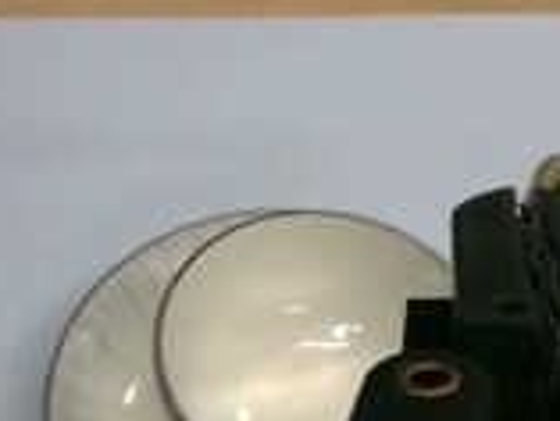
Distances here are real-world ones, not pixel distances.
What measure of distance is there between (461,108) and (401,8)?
0.419 feet

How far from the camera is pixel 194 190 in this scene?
392 mm

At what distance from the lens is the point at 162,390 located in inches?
9.80

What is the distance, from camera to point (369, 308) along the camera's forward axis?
0.293 meters

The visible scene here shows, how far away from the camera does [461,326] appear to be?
81 mm

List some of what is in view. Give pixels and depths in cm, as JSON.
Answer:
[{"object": "white bowl", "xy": [301, 322], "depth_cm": 29.0}, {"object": "matching saucer", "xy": [87, 401], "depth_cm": 29.6}]

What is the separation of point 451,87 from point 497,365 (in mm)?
424

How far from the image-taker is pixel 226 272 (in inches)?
11.28

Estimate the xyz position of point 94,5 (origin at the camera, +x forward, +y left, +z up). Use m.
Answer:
(0.511, 0.109, 0.125)

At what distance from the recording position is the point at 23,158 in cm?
39.2

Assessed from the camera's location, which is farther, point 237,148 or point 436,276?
point 237,148

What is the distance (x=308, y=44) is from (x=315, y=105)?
59 millimetres

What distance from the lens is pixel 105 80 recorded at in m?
0.438

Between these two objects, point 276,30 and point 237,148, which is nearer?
point 237,148

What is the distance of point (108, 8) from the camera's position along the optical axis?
50.9 centimetres

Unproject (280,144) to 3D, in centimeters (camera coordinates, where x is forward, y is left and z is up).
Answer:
(42.4, -0.2, 3.5)

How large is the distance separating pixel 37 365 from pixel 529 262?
264mm

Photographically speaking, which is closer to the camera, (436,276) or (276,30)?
(436,276)
